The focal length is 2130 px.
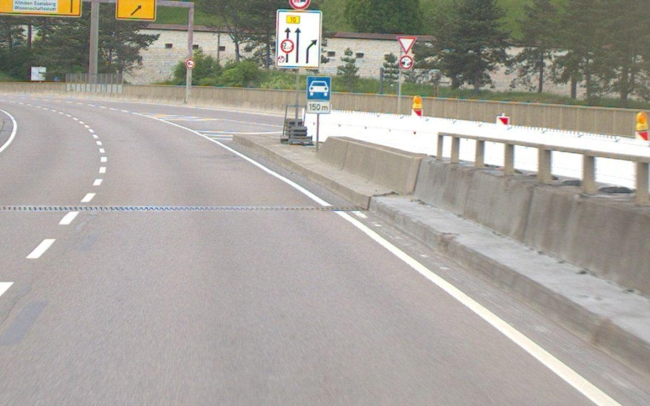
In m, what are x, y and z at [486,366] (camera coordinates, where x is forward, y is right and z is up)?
(13.11, 0.99, -1.00)

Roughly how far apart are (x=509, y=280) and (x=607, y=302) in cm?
359

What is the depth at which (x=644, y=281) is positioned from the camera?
1619 cm

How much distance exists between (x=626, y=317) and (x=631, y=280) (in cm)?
243

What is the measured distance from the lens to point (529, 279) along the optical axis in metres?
17.6

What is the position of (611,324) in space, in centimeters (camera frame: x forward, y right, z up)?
(1383, 185, -78)

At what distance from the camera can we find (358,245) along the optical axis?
23.8 metres

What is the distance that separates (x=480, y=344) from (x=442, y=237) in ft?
33.2

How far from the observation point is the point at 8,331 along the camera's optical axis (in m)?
14.4

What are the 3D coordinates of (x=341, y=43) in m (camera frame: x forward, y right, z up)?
(58.22, 0.45, 4.34)

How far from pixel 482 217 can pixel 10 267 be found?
7355 mm

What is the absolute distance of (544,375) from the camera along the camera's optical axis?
1226cm

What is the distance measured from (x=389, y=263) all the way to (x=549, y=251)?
1577 mm

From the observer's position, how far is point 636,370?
12768 millimetres

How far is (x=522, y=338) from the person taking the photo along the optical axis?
569 inches

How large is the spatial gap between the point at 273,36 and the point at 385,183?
22.9m

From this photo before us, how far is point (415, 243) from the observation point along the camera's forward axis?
24205 mm

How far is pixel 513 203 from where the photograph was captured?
77.6 ft

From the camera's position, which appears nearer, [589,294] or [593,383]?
[593,383]
